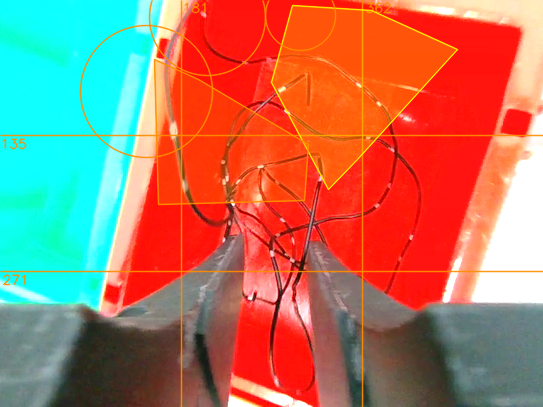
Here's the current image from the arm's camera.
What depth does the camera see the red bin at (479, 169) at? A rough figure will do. 0.10 m
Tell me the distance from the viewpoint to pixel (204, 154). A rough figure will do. 0.17 m
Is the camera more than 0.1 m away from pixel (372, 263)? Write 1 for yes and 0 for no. 1
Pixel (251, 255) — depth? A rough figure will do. 0.20 m
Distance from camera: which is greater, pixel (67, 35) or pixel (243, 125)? Pixel (67, 35)
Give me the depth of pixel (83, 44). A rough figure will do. 0.22 m
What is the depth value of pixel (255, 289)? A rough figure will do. 0.20 m
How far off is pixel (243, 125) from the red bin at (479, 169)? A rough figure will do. 0.12 m
